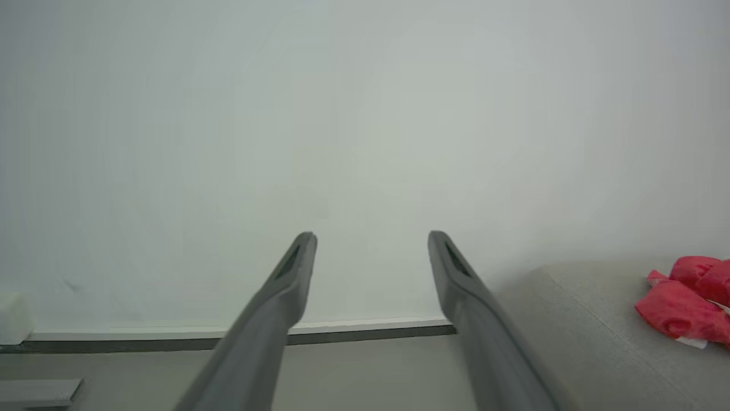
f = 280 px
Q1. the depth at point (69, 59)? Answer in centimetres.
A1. 36.7cm

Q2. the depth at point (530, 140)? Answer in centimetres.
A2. 57.6cm

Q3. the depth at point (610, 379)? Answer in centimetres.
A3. 40.3cm

